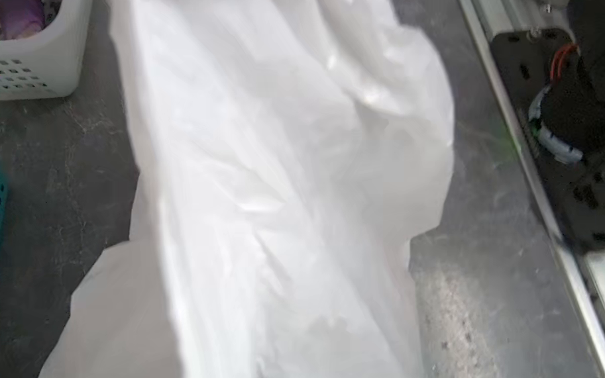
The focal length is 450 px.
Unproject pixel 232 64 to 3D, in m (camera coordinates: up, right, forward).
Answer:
(0.020, -0.012, 0.075)

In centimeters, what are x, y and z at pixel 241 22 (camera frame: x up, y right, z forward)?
(2.7, -1.1, 7.5)

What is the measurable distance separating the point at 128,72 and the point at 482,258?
348mm

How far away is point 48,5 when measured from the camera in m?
0.409

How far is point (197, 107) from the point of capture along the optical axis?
6.9 cm

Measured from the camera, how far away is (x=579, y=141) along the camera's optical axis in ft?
1.224

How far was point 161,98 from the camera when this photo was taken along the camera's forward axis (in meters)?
0.062

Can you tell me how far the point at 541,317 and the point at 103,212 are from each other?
0.337 m

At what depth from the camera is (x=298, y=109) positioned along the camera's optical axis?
0.317 feet

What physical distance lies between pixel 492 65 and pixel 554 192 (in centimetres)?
12.4

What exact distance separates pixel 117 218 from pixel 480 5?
15.64 inches

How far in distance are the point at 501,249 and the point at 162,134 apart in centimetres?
35.1

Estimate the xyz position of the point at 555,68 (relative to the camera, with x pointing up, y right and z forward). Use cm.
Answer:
(10.0, 21.7, 41.8)

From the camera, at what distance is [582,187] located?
380 mm

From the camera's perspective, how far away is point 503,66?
0.424 m

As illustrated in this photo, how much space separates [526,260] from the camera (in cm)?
36.5

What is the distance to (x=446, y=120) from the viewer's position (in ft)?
0.435
